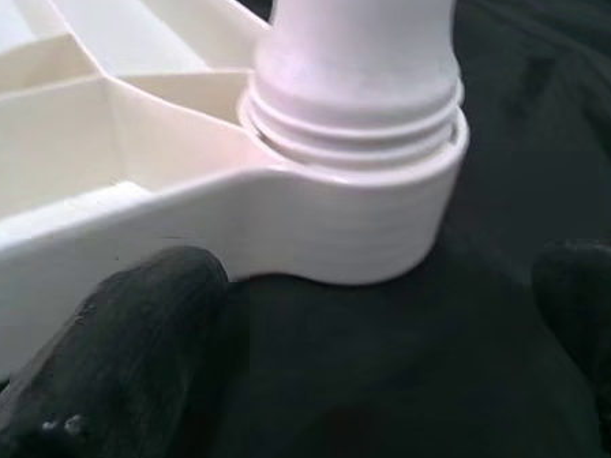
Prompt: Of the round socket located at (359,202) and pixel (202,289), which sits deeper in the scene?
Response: round socket located at (359,202)

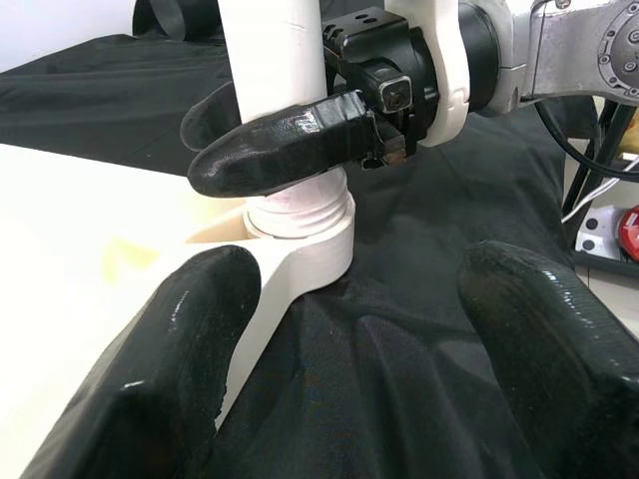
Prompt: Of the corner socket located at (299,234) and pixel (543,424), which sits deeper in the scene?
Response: corner socket located at (299,234)

